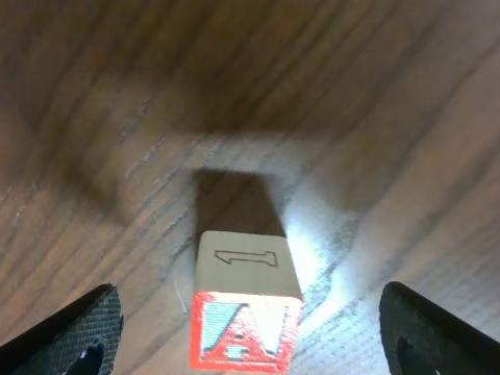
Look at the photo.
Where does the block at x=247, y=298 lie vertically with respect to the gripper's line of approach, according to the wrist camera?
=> 0.8 cm up
